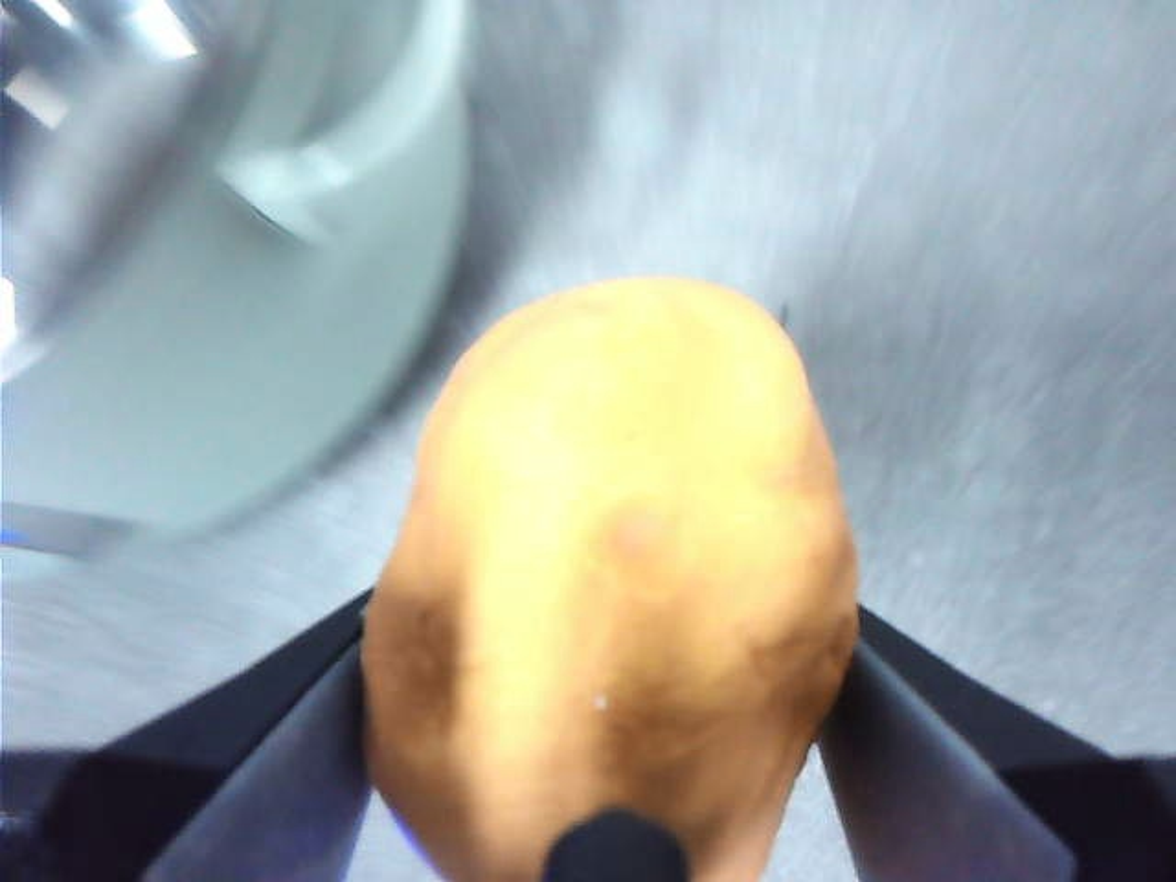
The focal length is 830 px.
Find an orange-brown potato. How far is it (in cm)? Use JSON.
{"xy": [614, 610], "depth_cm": 8.0}
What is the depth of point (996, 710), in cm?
9.2
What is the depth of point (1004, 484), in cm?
25.0
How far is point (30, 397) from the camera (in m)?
0.166
